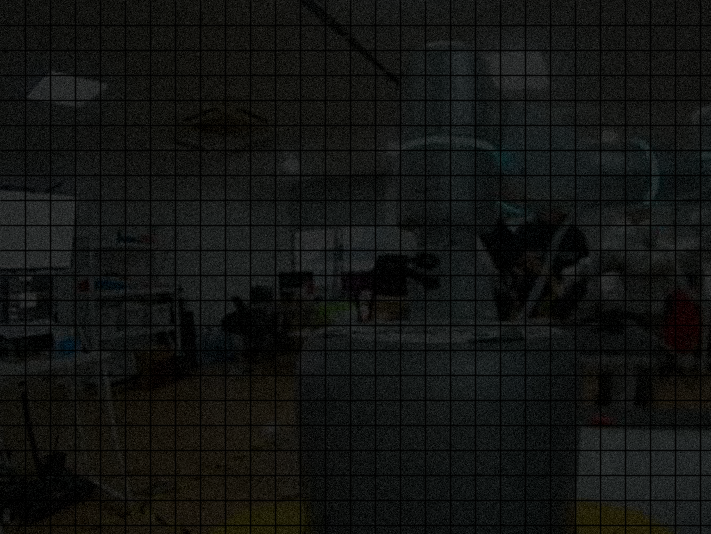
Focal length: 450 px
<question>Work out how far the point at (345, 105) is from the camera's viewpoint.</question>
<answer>4.0 m</answer>
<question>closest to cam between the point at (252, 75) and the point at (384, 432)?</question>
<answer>The point at (384, 432)</answer>
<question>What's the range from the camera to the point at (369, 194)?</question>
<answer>5.5 m</answer>
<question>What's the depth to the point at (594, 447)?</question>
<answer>0.6 m</answer>
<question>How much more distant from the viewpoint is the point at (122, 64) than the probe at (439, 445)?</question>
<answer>2.7 m</answer>
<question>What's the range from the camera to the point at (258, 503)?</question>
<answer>1.9 m</answer>
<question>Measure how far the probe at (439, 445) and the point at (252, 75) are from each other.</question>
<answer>3.6 m</answer>
